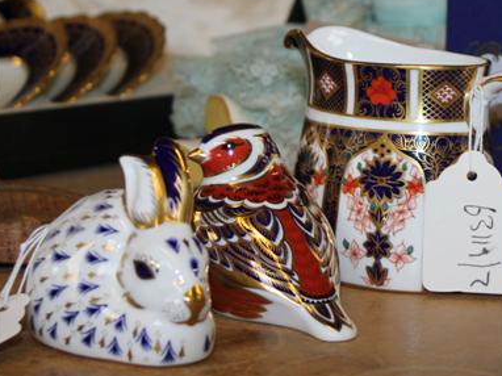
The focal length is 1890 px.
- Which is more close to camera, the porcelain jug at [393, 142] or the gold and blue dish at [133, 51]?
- Checking the porcelain jug at [393, 142] against the gold and blue dish at [133, 51], the one with less depth is the porcelain jug.
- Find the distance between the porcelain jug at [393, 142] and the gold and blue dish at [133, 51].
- As the crow flies, the porcelain jug at [393, 142] to the gold and blue dish at [133, 51] is 27.8 cm.
